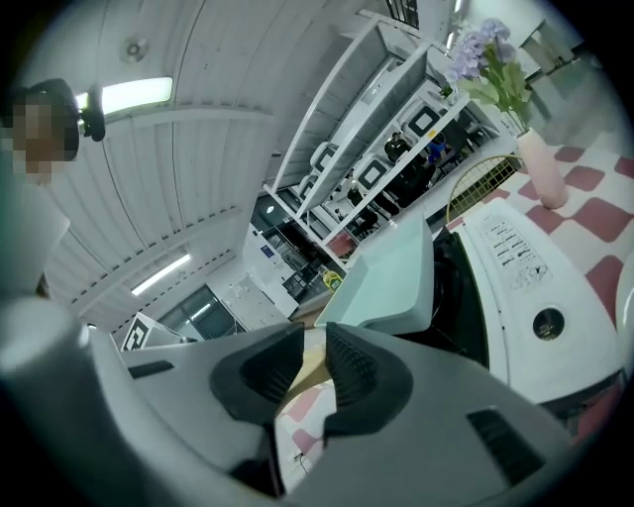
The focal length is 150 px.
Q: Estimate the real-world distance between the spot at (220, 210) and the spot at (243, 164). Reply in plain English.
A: The spot at (220, 210) and the spot at (243, 164) are 1.05 m apart.
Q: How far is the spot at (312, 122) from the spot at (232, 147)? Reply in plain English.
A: The distance of the spot at (312, 122) from the spot at (232, 147) is about 1.40 m.
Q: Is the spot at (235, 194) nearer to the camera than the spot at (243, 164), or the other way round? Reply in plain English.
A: Of the spot at (235, 194) and the spot at (243, 164), the one nearer the lens is the spot at (243, 164).
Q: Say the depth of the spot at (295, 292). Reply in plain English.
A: In camera coordinates, the spot at (295, 292) has a depth of 4.56 m.
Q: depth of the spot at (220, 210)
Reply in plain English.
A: Looking through the camera, the spot at (220, 210) is about 2.67 m away.
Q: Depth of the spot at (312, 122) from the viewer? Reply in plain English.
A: The spot at (312, 122) lies at roughly 1.11 m from the camera.
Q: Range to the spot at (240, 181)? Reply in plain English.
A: The spot at (240, 181) lies at roughly 2.49 m from the camera.
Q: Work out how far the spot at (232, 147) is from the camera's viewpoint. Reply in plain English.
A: The spot at (232, 147) appears at a camera distance of 1.76 m.
